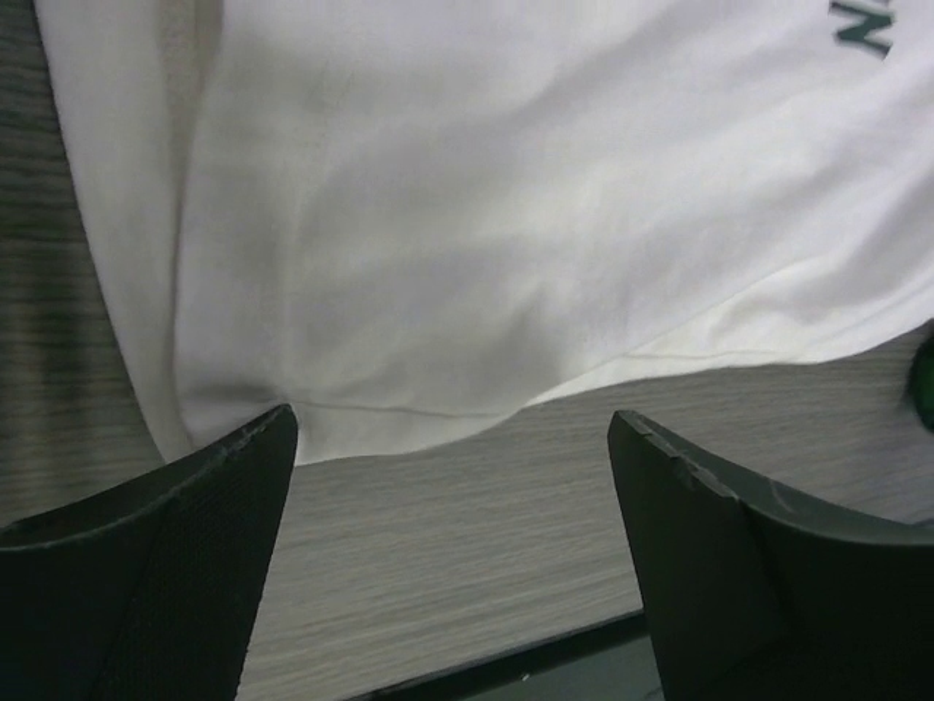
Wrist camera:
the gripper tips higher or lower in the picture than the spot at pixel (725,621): Higher.
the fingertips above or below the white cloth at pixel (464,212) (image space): Below.
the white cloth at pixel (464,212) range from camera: 0.152 meters.
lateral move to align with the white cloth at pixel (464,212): Right by 0.003 meters.
